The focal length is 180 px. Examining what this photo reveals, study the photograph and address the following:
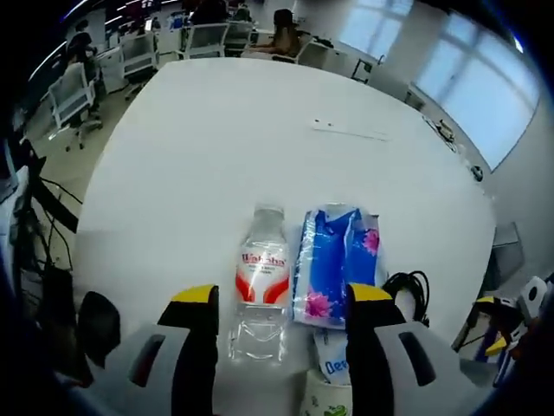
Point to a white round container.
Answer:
(322, 400)

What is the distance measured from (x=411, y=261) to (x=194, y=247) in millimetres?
329

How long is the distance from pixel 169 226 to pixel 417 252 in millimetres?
394

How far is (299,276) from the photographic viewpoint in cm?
17.2

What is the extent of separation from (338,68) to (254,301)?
11.589 ft

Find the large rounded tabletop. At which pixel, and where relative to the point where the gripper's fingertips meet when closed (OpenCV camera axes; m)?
[260,147], offset (-0.035, -0.149, 0.169)

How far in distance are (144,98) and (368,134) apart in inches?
24.40

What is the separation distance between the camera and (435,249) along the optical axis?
279mm

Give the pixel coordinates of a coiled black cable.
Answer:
(410, 288)

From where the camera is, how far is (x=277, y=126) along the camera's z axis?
0.338 meters

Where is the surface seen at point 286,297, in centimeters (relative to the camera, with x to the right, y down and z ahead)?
(0.4, 7.4, 13.6)

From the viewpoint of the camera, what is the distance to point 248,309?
0.123 meters

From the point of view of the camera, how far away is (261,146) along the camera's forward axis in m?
0.295

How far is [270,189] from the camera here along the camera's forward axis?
9.93 inches

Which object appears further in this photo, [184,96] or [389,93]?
[389,93]

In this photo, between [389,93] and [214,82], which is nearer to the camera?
[214,82]

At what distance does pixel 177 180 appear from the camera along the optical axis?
8.77 inches

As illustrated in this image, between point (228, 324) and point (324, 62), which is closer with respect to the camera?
point (228, 324)

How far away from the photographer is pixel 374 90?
85.4 centimetres

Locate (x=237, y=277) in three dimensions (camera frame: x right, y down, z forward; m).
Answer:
(-0.037, 0.058, 0.139)
